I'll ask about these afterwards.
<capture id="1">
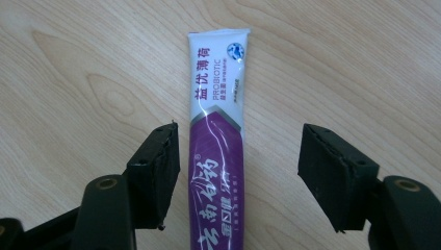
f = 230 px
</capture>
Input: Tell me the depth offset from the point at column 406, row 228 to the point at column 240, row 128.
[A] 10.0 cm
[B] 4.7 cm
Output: A
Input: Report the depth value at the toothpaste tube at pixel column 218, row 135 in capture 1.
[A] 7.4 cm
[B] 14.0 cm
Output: B
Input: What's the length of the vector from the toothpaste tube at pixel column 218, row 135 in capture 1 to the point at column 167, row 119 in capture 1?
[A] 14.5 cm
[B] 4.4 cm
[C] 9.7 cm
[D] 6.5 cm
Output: B
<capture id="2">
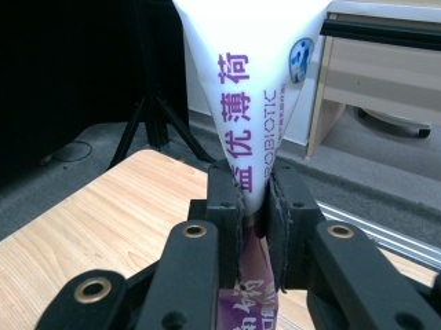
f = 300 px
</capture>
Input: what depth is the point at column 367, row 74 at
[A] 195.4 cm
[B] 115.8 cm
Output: B
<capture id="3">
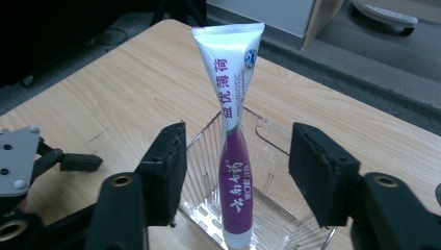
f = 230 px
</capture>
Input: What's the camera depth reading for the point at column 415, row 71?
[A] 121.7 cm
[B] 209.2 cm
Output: A
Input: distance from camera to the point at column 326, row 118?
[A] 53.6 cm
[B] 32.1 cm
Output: B
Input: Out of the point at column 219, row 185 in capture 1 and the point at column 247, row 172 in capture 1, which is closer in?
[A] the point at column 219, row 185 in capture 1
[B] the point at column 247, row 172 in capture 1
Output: A
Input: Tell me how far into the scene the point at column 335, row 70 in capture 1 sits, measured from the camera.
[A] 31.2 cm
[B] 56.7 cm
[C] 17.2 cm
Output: C
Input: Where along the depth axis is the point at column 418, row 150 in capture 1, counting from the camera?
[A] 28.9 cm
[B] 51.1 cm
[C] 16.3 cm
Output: C
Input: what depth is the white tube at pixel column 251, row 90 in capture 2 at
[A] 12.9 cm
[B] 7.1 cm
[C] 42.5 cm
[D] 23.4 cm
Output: B
